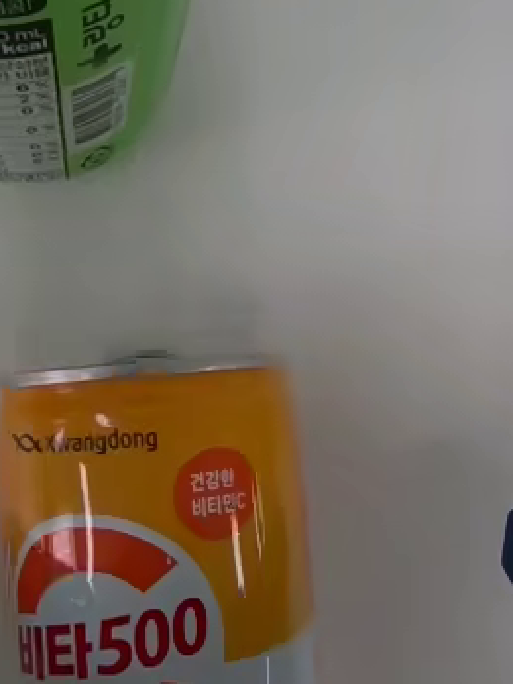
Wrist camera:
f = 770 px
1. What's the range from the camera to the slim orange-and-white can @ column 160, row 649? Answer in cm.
Looks like 11.4 cm.
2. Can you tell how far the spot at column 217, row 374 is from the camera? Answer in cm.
Roughly 12.3 cm.
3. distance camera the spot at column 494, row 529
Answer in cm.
18.1 cm or so.
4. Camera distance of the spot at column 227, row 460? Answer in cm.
Close to 12.0 cm.
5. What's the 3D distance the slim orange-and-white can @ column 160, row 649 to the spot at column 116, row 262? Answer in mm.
Just about 83 mm.
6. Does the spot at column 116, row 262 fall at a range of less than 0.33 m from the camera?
yes
